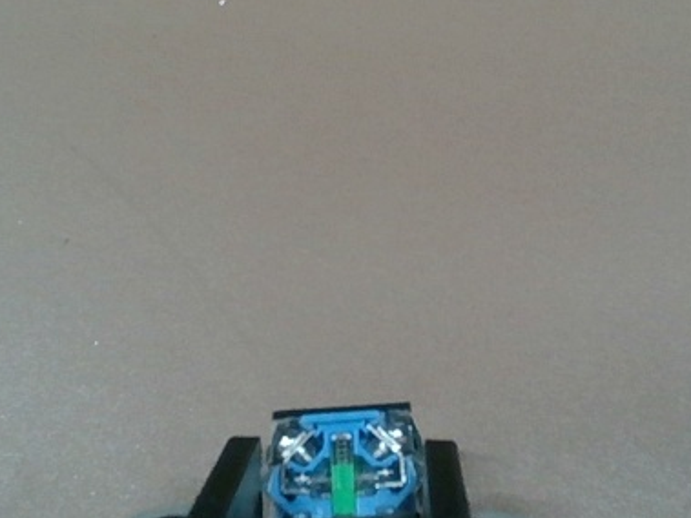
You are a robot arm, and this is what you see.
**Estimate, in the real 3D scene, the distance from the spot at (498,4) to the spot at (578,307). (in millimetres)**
About 121 millimetres.

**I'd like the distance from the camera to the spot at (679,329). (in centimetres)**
About 18.9 centimetres.

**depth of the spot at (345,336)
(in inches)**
About 7.8 inches.

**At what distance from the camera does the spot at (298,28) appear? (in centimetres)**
About 25.6 centimetres.

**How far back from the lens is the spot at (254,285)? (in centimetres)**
About 21.0 centimetres.

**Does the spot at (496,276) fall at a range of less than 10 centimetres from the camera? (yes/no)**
No.

